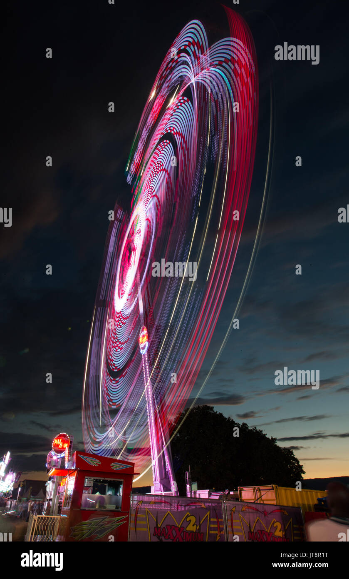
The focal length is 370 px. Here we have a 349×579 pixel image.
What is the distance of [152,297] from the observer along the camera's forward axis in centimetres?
3180

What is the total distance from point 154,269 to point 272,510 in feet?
50.9

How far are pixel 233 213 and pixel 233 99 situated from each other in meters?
7.22

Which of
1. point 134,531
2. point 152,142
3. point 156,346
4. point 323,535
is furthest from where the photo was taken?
point 156,346

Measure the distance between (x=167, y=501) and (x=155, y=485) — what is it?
20.0 metres

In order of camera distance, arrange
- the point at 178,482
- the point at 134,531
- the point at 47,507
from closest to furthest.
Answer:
the point at 134,531 → the point at 47,507 → the point at 178,482

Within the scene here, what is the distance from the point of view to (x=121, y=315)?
30812 mm

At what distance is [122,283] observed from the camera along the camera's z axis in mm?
32188

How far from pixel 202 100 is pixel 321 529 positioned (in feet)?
73.7

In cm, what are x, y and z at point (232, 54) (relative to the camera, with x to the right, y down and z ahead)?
(302, -1215, 1928)

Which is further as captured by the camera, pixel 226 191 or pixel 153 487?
pixel 153 487

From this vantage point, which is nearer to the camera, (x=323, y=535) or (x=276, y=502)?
(x=323, y=535)

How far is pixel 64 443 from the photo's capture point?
3158cm

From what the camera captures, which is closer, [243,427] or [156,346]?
[156,346]

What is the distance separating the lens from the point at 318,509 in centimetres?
1755

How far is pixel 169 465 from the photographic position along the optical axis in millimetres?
31672

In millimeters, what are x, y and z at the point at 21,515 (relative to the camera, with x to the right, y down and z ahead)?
(-18798, 27736, 45812)

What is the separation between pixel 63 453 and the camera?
103 feet

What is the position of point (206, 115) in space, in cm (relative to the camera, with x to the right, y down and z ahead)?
(176, -972, 2077)

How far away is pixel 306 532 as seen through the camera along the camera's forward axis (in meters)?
14.8

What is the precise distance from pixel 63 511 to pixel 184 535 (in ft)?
14.9

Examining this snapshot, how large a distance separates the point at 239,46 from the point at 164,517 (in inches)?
823

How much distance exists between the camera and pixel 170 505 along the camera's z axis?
1294 cm
